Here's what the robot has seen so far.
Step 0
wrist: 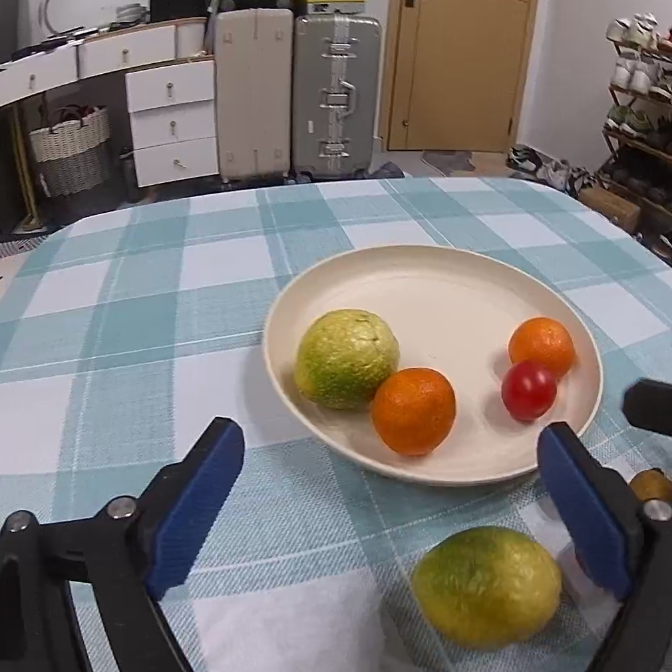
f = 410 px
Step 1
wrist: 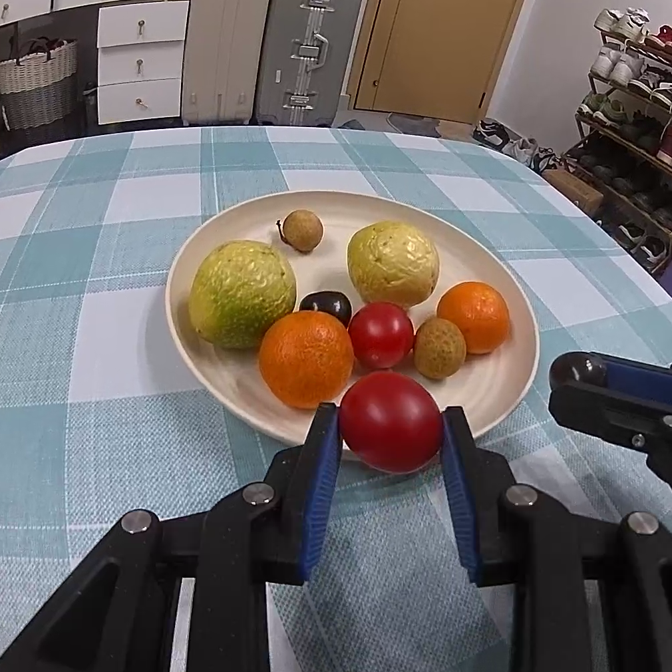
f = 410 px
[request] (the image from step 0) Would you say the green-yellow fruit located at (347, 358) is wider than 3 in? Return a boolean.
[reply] False
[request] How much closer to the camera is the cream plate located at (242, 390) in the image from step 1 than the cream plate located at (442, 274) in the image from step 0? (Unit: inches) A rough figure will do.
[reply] 5 in.
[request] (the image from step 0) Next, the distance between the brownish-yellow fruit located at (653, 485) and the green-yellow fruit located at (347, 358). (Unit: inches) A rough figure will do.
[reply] 6 in.
